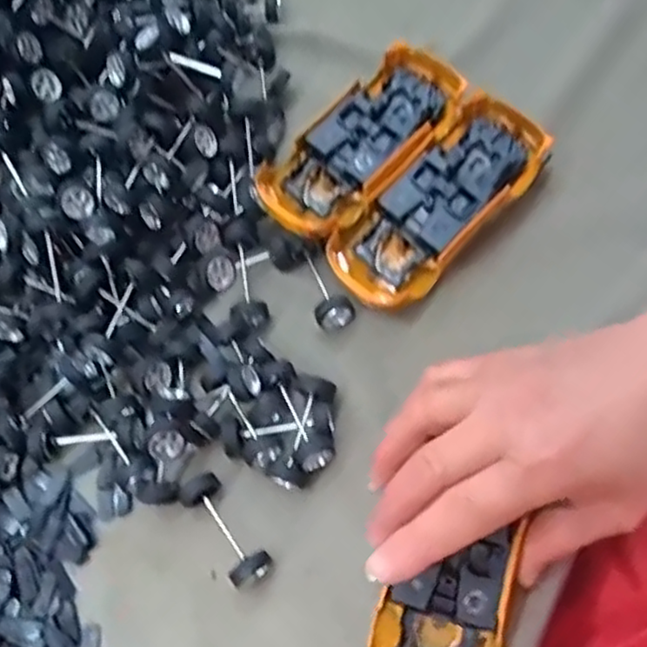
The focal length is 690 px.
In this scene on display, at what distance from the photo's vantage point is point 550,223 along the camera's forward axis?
1.238ft

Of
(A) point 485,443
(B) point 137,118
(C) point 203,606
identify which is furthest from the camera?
(B) point 137,118

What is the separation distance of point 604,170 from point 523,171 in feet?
0.374

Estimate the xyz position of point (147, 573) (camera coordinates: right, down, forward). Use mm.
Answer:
(-84, 120, 330)

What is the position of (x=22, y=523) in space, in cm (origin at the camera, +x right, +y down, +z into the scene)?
(-14.8, 9.8, 33.8)

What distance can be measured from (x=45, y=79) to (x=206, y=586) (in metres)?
0.284

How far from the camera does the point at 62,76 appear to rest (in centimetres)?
38.7

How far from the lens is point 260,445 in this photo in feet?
1.104

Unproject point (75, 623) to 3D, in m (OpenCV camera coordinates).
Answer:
(-0.116, 0.140, 0.322)

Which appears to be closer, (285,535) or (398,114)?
(285,535)

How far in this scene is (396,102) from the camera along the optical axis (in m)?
0.387

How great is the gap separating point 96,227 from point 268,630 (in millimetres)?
214

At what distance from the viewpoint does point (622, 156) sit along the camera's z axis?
0.434 m

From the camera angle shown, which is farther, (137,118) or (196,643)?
(137,118)

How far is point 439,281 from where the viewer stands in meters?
0.360

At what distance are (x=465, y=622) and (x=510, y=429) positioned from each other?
0.297 feet

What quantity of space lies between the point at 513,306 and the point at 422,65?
0.482 ft

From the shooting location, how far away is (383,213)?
1.195 feet

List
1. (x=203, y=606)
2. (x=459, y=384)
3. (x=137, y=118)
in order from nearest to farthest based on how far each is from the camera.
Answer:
(x=459, y=384) → (x=203, y=606) → (x=137, y=118)

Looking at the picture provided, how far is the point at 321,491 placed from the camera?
332 millimetres

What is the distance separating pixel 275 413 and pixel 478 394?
4.25 inches

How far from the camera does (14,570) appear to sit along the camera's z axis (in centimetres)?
32.4
